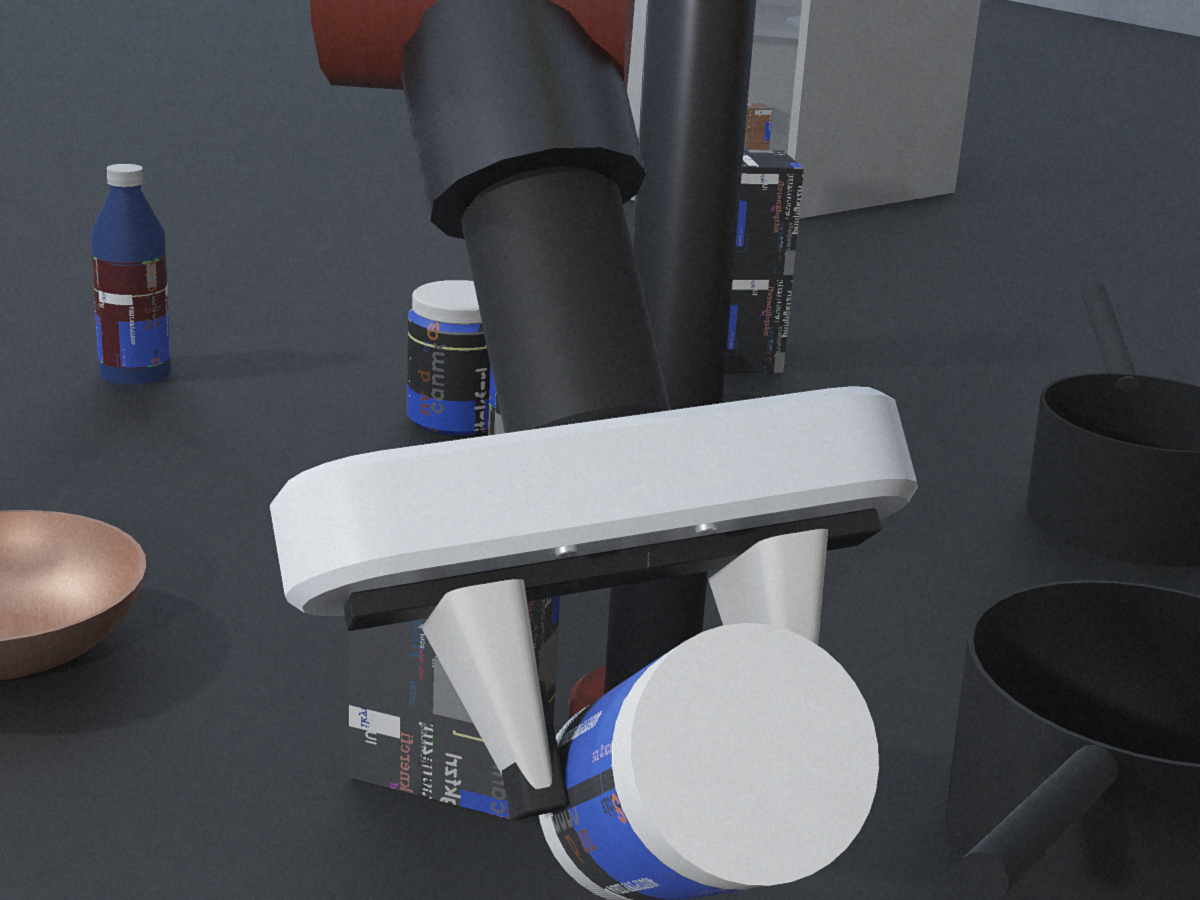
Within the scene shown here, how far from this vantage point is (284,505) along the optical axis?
0.384 metres

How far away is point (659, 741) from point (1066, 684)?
2.458 ft

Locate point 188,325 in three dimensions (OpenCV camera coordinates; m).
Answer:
(-0.406, -0.123, 1.693)

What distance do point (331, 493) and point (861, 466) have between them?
124 millimetres

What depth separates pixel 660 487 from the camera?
39.1 centimetres

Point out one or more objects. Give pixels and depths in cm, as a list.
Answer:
- jar [447, 360]: 143.5 cm
- bottle [715, 770]: 33.4 cm

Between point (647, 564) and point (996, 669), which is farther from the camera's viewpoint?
point (996, 669)

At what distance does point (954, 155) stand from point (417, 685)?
1622 millimetres

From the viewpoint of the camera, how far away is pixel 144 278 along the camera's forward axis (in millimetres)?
1505

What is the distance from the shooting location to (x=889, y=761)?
102.7 centimetres

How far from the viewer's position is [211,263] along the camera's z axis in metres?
1.890

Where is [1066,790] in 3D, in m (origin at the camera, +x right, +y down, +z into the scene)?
(0.211, 0.154, 0.777)

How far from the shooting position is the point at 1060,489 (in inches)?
52.04

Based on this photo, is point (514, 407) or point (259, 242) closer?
point (514, 407)

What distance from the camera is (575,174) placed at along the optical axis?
41.5 cm

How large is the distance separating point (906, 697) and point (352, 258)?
1.035m

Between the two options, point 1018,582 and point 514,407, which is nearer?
point 514,407

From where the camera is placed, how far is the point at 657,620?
963 millimetres
